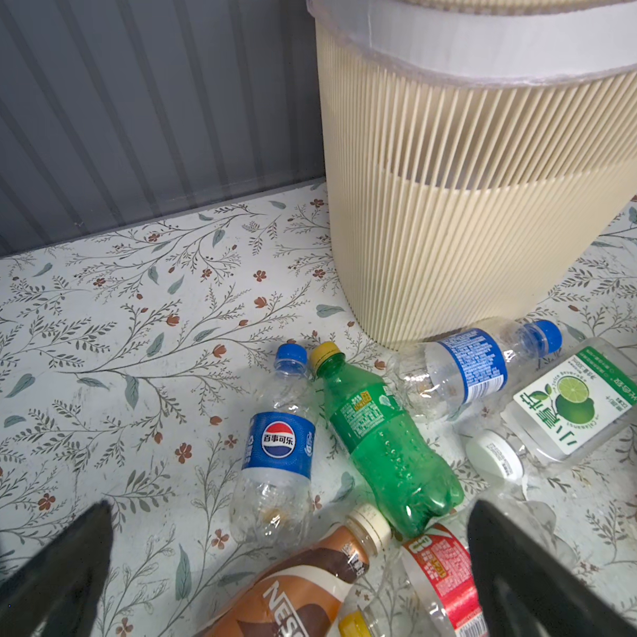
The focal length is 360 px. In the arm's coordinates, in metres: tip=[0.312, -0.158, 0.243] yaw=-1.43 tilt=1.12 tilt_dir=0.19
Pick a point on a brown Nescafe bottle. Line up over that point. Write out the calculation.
Brown Nescafe bottle: at (293, 600)
Where the gripper would land: (311, 576)
Error right in the image ≈ -0.012 m
Error up in the image ≈ -0.012 m
Image right, in the arm's axes = (cos(yaw), sin(yaw)) = (cos(-1.43), sin(-1.43)) = (0.140, -0.990)
Image up, in the arm's axes = (-sin(yaw), cos(yaw)) = (0.990, 0.140)
Move = error right × image right + error up × image up = -0.012 × (0.140, -0.990) + (-0.012) × (0.990, 0.140) = (-0.014, 0.010) m
New position = tip + move = (0.312, -0.158) + (-0.014, 0.010) = (0.298, -0.148) m
Distance to move = √((-0.014)² + 0.010²) = 0.017 m
Lined up before moving (within 0.02 m)? 0.017 < 0.02, so yes
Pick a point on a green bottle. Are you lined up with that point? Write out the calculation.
Green bottle: at (413, 481)
Where the gripper would land: (311, 576)
Error right in the image ≈ 0.076 m
Error up in the image ≈ 0.052 m
Image right, in the arm's axes = (cos(yaw), sin(yaw)) = (cos(-1.43), sin(-1.43)) = (0.140, -0.990)
Image up, in the arm's axes = (-sin(yaw), cos(yaw)) = (0.990, 0.140)
Move = error right × image right + error up × image up = 0.076 × (0.140, -0.990) + 0.052 × (0.990, 0.140) = (0.062, -0.068) m
New position = tip + move = (0.312, -0.158) + (0.062, -0.068) = (0.374, -0.226) m
Distance to move = √(0.062² + (-0.068)²) = 0.092 m
Lined up (within 0.02 m)? 0.092 ≥ 0.02, so no
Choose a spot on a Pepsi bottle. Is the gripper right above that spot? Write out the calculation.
Pepsi bottle: at (272, 509)
Where the gripper would land: (311, 576)
Error right in the image ≈ -0.026 m
Error up in the image ≈ 0.037 m
Image right, in the arm's axes = (cos(yaw), sin(yaw)) = (cos(-1.43), sin(-1.43)) = (0.140, -0.990)
Image up, in the arm's axes = (-sin(yaw), cos(yaw)) = (0.990, 0.140)
Move = error right × image right + error up × image up = -0.026 × (0.140, -0.990) + 0.037 × (0.990, 0.140) = (0.033, 0.031) m
New position = tip + move = (0.312, -0.158) + (0.033, 0.031) = (0.345, -0.127) m
Distance to move = √(0.033² + 0.031²) = 0.045 m
Lined up (within 0.02 m)? 0.045 ≥ 0.02, so no
